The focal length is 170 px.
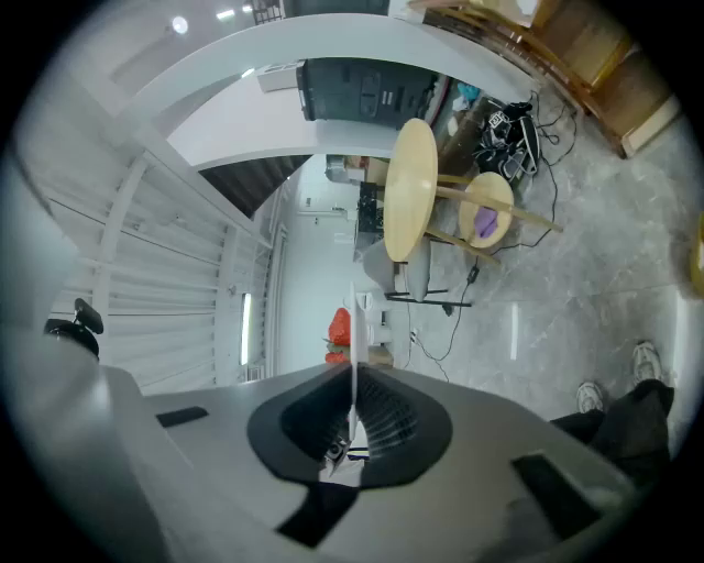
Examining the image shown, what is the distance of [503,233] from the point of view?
21.13 inches

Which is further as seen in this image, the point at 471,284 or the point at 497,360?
the point at 471,284

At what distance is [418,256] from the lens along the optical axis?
0.952 meters

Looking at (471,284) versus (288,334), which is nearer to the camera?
(471,284)

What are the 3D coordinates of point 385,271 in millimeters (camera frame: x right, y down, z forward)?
(271, -43, 1315)

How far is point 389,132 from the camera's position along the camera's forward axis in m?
1.185

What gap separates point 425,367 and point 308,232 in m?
3.574

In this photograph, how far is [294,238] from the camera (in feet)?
12.519

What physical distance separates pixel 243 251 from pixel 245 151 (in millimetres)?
1890

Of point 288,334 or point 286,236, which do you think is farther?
point 286,236

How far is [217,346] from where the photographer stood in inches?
76.02

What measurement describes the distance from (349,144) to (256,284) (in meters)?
3.019

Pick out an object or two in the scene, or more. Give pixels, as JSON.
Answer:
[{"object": "plate", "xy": [354, 324]}]

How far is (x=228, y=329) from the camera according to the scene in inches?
80.64

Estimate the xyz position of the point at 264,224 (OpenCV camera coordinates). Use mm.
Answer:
(-1776, -1049, 3066)

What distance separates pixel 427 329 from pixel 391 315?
4.766ft

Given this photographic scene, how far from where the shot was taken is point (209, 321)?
6.171 feet

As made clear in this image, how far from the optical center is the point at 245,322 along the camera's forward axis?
2.245 metres
